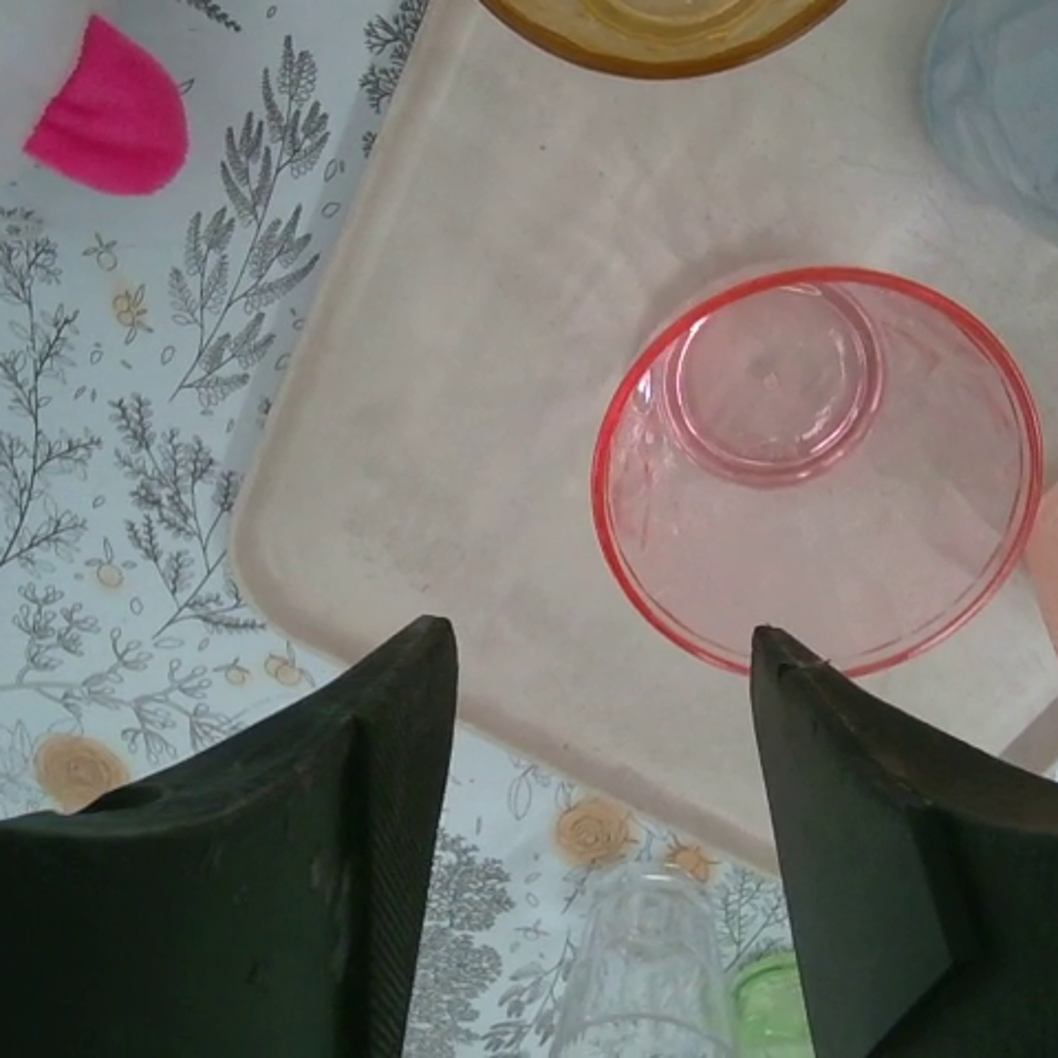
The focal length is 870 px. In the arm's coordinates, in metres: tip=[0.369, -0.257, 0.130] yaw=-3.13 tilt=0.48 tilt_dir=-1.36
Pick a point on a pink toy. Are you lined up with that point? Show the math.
Pink toy: at (7, 82)
Spot straight below the gripper: (644, 440)
Gap right in the picture ~ -0.131 m
Gap up in the picture ~ 0.093 m
Picture right, in the arm's axes = (cos(yaw), sin(yaw)) = (cos(-3.13), sin(-3.13)) = (-1.000, -0.012)
Picture up, in the arm's axes = (-sin(yaw), cos(yaw)) = (0.012, -1.000)
Move = gap right * picture right + gap up * picture up = -0.131 * (-1.000, -0.012) + 0.093 * (0.012, -1.000) = (0.132, -0.091) m
Target = tip + move = (0.369, -0.257) + (0.132, -0.091) = (0.501, -0.348) m
Distance to move = sqrt(0.132**2 + (-0.091)**2) = 0.160 m
Lined up (within 0.02 m)? 0.160 >= 0.02, so no
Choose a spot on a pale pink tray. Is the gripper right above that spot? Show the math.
Pale pink tray: at (545, 208)
Spot straight below the gripper: (644, 440)
Gap right in the picture ~ -0.027 m
Gap up in the picture ~ 0.065 m
Picture right, in the arm's axes = (cos(yaw), sin(yaw)) = (cos(-3.13), sin(-3.13)) = (-1.000, -0.012)
Picture up, in the arm's axes = (-sin(yaw), cos(yaw)) = (0.012, -1.000)
Move = gap right * picture right + gap up * picture up = -0.027 * (-1.000, -0.012) + 0.065 * (0.012, -1.000) = (0.028, -0.065) m
Target = tip + move = (0.369, -0.257) + (0.028, -0.065) = (0.397, -0.322) m
Distance to move = sqrt(0.028**2 + (-0.065)**2) = 0.071 m
Lined up (within 0.02 m)? 0.071 >= 0.02, so no
